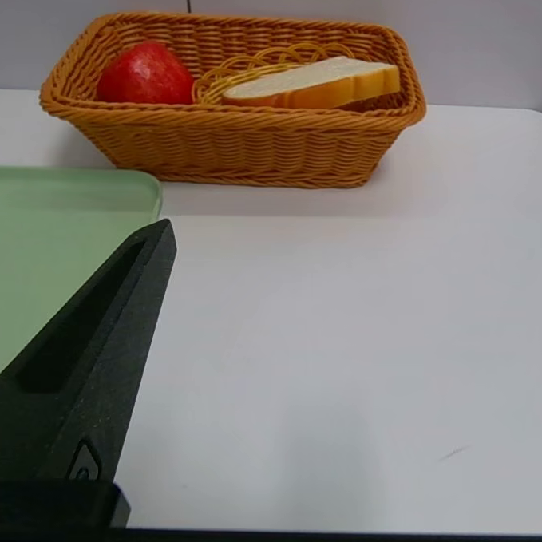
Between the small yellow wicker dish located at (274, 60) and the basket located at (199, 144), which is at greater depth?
The small yellow wicker dish.

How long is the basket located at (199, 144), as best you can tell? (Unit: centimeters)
28.2 cm.

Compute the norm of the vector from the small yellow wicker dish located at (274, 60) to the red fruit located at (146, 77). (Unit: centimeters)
14.8 cm.

